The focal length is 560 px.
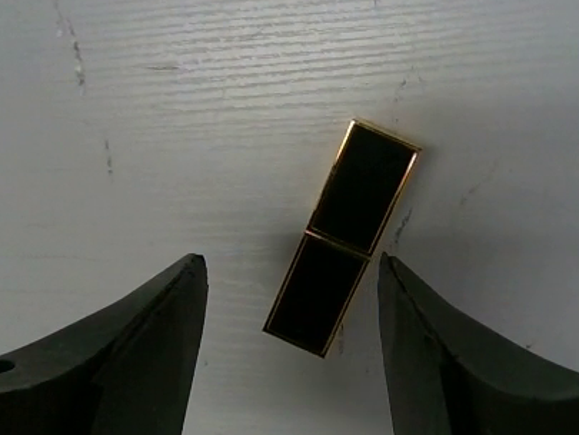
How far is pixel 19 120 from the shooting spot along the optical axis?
0.21m

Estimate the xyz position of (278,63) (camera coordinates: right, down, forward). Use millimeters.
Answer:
(-4, -52, 189)

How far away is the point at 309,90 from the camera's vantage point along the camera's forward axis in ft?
0.62

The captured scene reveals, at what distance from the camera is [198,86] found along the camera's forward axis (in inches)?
7.70

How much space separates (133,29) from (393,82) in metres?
0.09

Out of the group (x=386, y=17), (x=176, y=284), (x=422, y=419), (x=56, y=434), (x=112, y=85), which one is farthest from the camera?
(x=112, y=85)

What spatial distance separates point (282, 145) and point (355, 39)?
4.3cm

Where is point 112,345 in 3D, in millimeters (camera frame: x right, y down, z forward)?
(-27, 20, 87)

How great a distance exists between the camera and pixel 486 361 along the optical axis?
3.11 inches

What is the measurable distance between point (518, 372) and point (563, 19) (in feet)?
0.46

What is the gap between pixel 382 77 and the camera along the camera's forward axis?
184mm

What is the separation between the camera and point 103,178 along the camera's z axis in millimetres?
209

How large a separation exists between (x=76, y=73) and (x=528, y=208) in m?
0.17

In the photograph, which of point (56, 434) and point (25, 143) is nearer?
point (56, 434)

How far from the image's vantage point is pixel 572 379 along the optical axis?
71mm

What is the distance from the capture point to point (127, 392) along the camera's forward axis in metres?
0.09

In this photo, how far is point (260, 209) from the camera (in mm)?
201

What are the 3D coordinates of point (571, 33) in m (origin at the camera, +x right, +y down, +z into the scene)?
(0.089, -0.058, 0.171)

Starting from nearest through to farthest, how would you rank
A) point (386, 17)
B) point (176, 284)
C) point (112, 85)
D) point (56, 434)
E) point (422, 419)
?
point (56, 434) → point (422, 419) → point (176, 284) → point (386, 17) → point (112, 85)

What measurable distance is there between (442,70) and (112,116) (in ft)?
0.38

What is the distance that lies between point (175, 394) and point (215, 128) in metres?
0.10

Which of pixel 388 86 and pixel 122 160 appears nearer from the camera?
pixel 388 86
